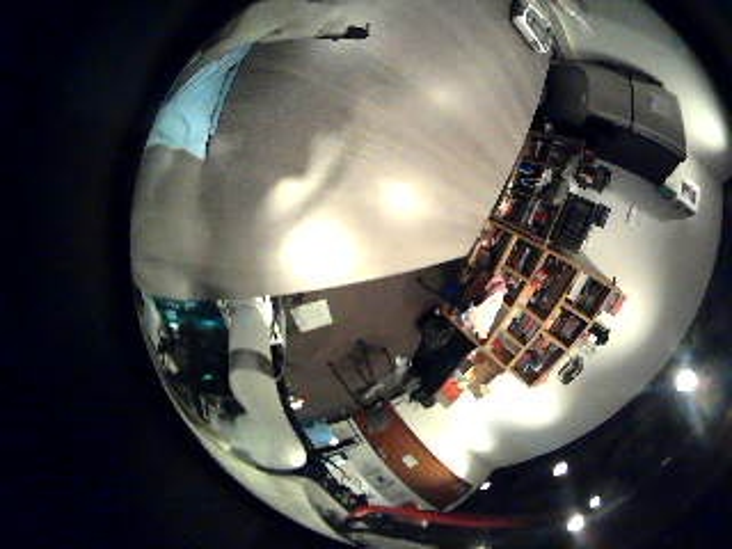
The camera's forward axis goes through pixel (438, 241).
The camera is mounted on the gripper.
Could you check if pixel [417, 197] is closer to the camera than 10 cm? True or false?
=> False.
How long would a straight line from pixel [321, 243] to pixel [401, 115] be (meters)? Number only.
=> 0.225
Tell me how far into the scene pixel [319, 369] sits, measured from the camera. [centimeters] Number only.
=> 130.0
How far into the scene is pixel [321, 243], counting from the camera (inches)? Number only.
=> 8.9
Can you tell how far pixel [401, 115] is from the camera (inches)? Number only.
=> 8.5
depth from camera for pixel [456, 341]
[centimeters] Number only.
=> 212.6
